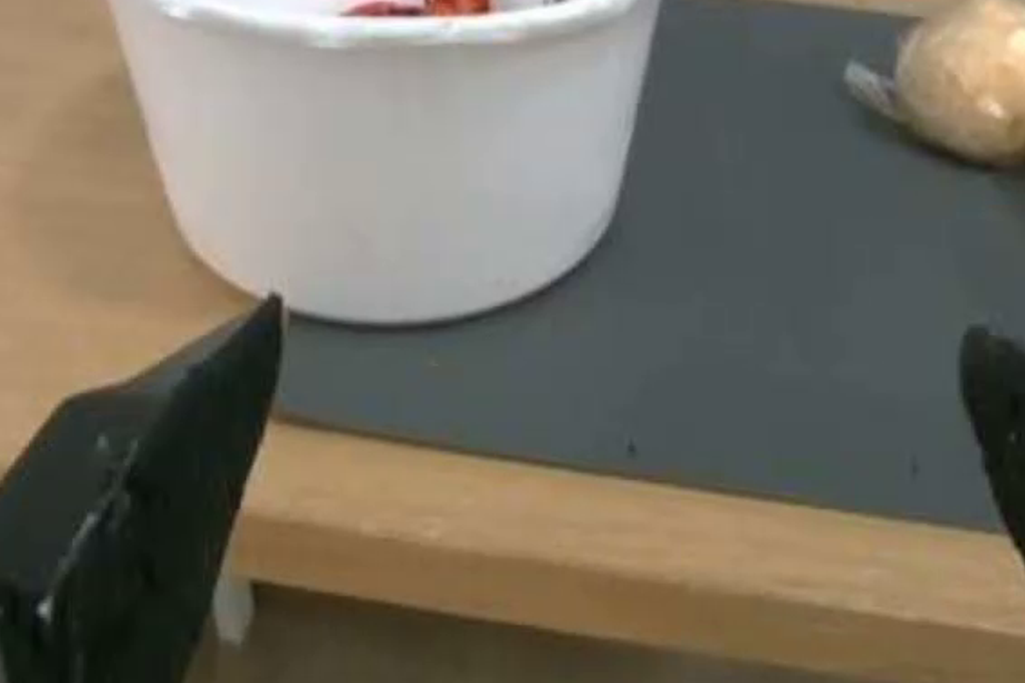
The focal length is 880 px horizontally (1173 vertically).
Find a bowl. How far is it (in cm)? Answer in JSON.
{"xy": [377, 131], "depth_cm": 26.6}
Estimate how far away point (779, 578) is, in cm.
25.6
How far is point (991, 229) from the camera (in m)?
0.391
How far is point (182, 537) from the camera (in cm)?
9.9
